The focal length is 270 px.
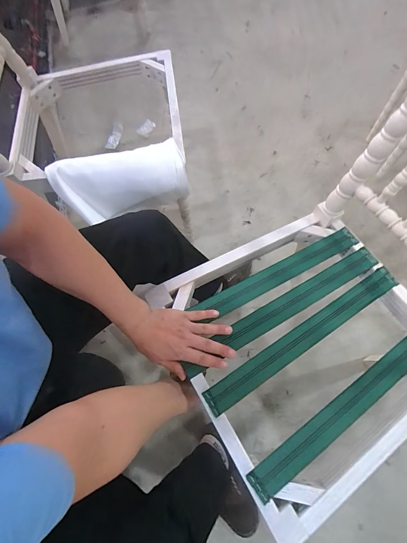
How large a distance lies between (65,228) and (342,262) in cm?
53.8

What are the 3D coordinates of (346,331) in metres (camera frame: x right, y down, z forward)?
(0.489, 0.207, 0.942)

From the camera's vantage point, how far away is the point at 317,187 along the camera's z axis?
3.805 ft

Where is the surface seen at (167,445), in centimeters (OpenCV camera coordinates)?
(-10.8, 51.5, 81.5)

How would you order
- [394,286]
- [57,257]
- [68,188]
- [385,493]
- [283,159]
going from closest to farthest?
[57,257] → [394,286] → [68,188] → [385,493] → [283,159]

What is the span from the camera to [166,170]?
2.294 ft

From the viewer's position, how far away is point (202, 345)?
50.3cm

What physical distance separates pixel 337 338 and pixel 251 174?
74.8 centimetres

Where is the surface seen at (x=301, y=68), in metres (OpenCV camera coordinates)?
(0.530, -1.093, 1.484)

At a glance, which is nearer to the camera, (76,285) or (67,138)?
(76,285)

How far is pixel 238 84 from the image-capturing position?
150.2 centimetres

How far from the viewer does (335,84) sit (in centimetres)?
142.4

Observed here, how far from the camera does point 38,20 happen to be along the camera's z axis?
1.923 metres

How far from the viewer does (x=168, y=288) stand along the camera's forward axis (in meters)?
0.566

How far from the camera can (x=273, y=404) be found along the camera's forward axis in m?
0.852

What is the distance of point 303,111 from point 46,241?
55.73 inches

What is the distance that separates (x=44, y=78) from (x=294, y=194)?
96.6 centimetres

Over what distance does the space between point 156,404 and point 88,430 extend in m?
0.129

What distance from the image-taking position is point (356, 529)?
0.744 meters

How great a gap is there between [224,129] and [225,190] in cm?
32.8

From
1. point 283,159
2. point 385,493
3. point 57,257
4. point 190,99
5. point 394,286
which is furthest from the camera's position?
point 190,99

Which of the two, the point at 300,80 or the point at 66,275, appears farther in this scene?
the point at 300,80

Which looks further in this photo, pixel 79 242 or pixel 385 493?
pixel 385 493
